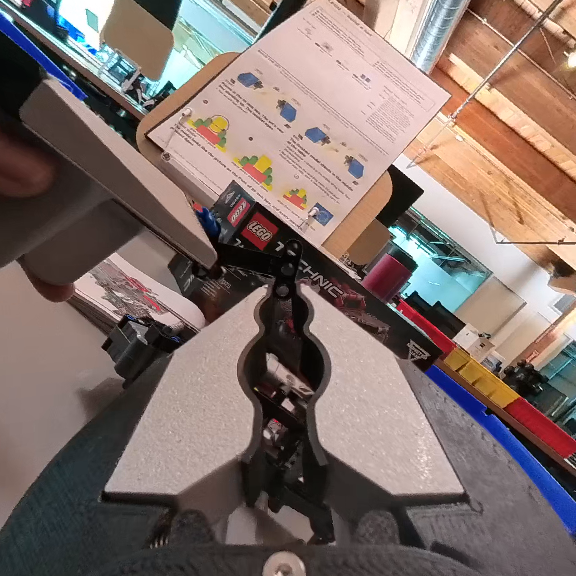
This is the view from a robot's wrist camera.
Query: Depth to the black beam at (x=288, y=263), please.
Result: 14.0 cm
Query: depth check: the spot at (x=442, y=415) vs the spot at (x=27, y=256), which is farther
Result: the spot at (x=27, y=256)
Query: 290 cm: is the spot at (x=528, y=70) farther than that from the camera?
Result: yes
